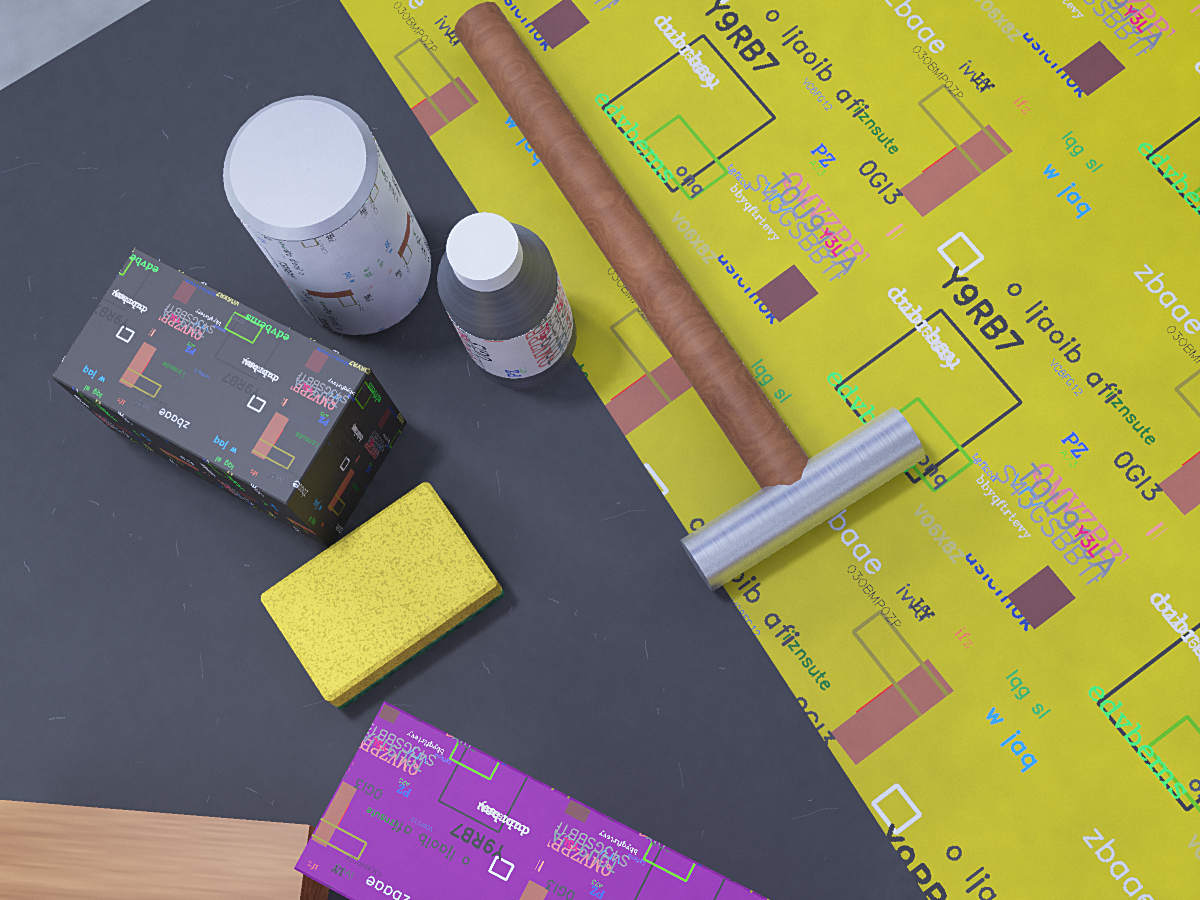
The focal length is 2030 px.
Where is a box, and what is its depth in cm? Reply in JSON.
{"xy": [232, 396], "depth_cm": 86.4}
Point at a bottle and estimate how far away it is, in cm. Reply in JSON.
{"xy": [506, 301], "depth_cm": 85.0}
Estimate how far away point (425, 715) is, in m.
0.893
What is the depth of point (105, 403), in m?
0.869
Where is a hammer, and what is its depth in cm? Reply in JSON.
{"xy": [689, 331], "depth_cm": 90.3}
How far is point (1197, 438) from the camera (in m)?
0.889
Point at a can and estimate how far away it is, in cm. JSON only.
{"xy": [328, 214], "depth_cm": 83.4}
